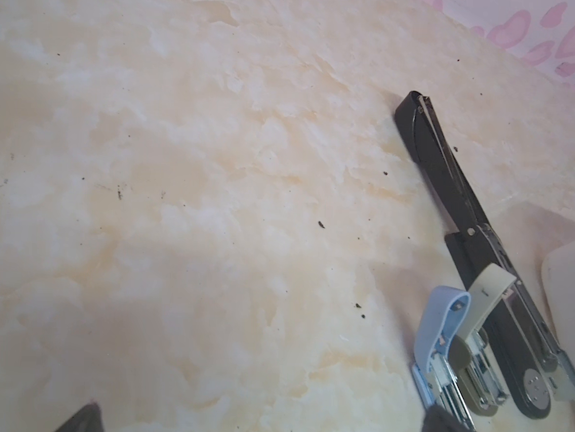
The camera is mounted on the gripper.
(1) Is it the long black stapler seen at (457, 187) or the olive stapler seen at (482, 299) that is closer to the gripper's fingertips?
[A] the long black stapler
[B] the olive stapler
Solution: B
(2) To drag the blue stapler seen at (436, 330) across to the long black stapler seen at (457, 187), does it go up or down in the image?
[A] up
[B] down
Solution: A
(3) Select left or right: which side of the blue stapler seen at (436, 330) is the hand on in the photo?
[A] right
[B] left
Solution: B
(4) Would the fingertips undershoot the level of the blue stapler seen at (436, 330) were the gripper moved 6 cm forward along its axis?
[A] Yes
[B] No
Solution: A
